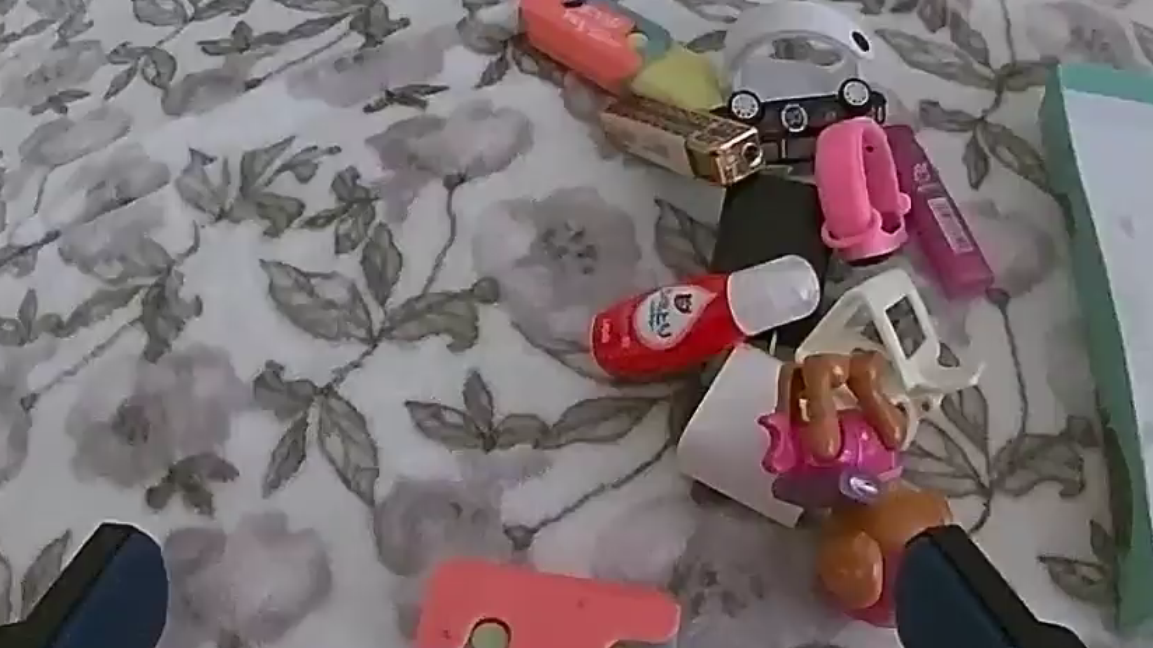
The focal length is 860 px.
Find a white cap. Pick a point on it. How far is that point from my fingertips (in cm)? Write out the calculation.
Where the fingertips would meet: at (525, 511), depth ~ 13.1 cm
White cap: at (775, 293), depth ~ 23.7 cm
Ahead = object depth - fingertip depth = 23.7 - 13.1 = 10.6 cm
Right of the fingertips ~ 7.1 cm
Down from the fingertips ~ -3.3 cm
Total distance = sqrt(ahead**2 + right**2 + down**2) = sqrt(10.6**2 + 7.1**2 + (-3.3)**2) = 13.2 cm
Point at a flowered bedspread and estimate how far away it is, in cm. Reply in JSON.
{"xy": [184, 205], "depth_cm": 35.2}
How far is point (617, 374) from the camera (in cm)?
27.5
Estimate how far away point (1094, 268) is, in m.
0.256
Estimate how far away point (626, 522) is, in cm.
25.3
